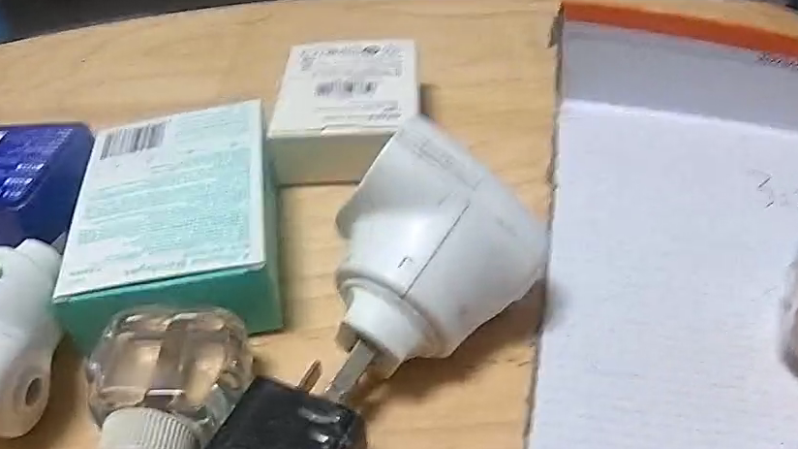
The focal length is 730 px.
- Suppose the image is mirrored across its horizontal midline. Is the orange-rimmed white tray at pixel column 693, row 312 then right or left of centre?
- right
- Which image half, left or right, should the arm drop a lid in so it shares a side with the part of the orange-rimmed white tray at pixel column 693, row 312?
- right
